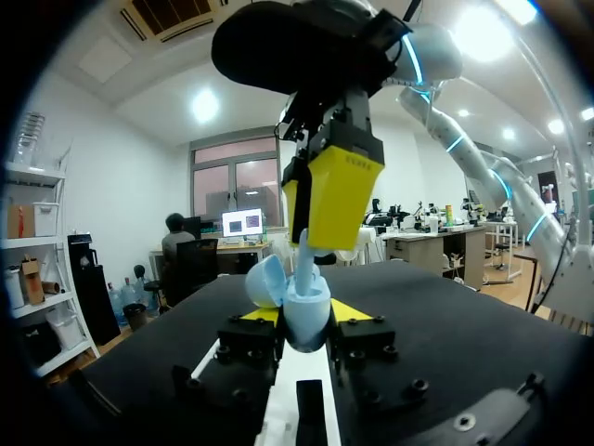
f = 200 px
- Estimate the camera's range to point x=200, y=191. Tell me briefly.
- The range from the camera to point x=200, y=191 is 292 centimeters.
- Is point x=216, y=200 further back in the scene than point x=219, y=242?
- Yes.
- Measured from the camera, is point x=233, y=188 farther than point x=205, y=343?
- Yes.
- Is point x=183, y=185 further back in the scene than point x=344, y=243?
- Yes.
